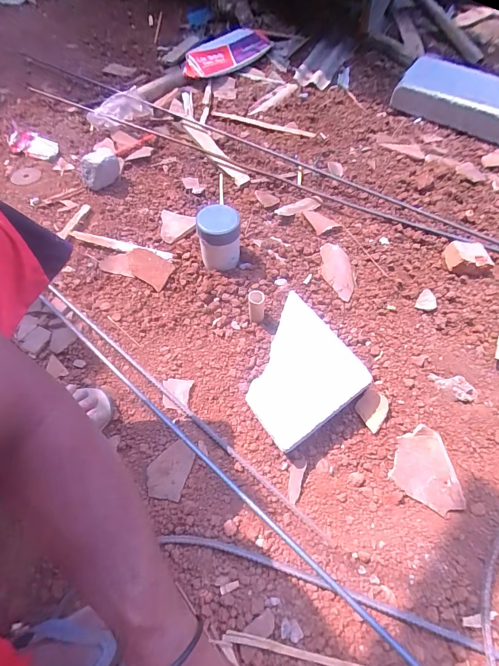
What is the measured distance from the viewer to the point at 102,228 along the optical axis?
806 millimetres

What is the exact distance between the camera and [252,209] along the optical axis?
844 mm

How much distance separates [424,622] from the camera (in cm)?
43.6

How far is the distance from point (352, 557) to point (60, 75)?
59.19 inches

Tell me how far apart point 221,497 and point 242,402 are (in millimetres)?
162

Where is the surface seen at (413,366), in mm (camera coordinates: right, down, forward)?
(313, 64, 613)

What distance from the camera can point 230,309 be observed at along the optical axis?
0.694m

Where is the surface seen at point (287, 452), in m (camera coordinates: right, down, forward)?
(0.067, 0.208, 0.568)

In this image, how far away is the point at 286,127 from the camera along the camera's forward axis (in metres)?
0.966

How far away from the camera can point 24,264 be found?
1.138 feet

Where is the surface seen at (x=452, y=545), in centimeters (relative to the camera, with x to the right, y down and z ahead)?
(30.8, 32.1, 48.9)

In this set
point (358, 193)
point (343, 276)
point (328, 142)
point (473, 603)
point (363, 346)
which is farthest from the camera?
point (328, 142)

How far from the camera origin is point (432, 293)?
2.222 feet

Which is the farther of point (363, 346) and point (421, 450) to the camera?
point (363, 346)

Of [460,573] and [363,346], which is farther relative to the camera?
[363,346]

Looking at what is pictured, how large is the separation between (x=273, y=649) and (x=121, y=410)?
424 mm

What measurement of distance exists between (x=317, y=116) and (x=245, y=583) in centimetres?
117.9

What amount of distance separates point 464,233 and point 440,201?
0.104 meters

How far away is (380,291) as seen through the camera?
0.696m

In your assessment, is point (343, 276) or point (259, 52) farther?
point (259, 52)

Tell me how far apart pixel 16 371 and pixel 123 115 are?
97.4 cm

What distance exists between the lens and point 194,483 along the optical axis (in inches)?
21.38

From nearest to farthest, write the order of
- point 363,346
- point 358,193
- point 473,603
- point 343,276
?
point 473,603, point 363,346, point 343,276, point 358,193
